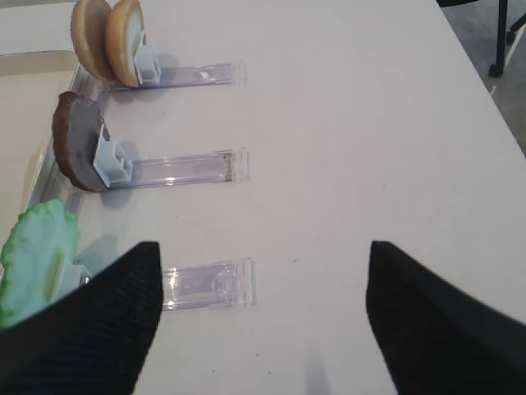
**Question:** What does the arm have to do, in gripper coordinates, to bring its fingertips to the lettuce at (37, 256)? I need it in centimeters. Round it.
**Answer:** 15 centimeters left, then 8 centimeters down, then 13 centimeters forward

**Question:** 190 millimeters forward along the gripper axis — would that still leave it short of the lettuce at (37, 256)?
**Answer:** no

